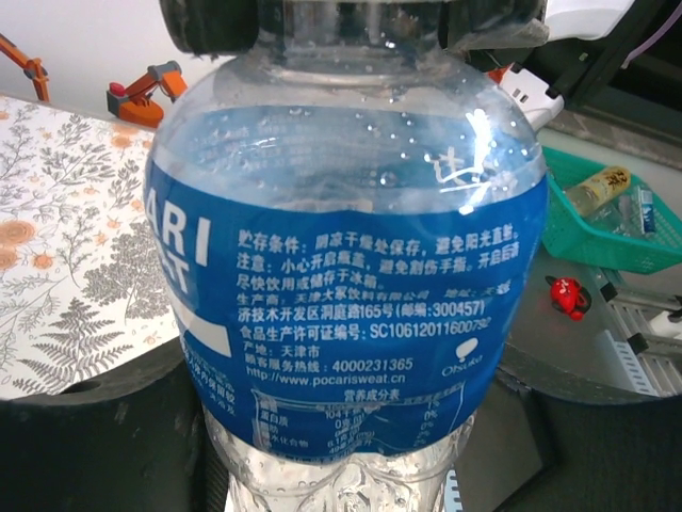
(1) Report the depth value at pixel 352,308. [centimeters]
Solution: 5.9 cm.
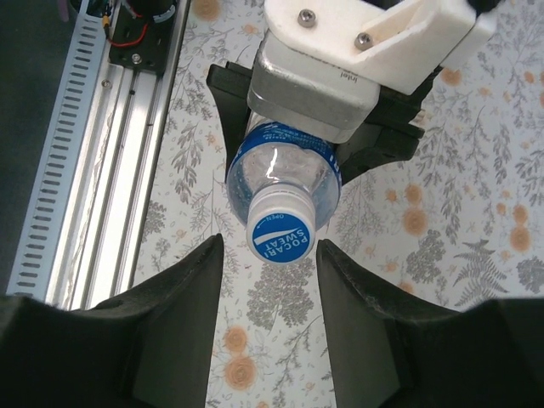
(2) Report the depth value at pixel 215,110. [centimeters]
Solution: 45.9 cm.
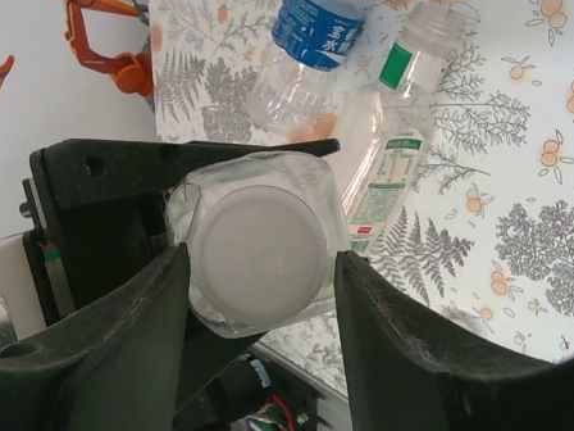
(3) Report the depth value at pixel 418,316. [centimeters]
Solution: 9.5 cm.
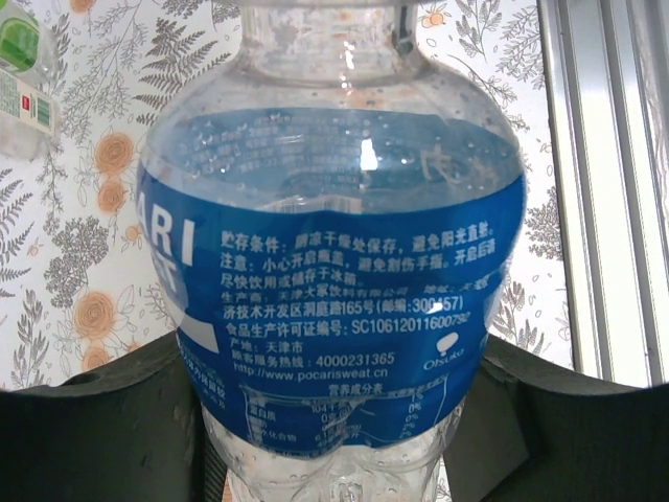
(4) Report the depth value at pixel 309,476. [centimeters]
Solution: 7.5 cm.
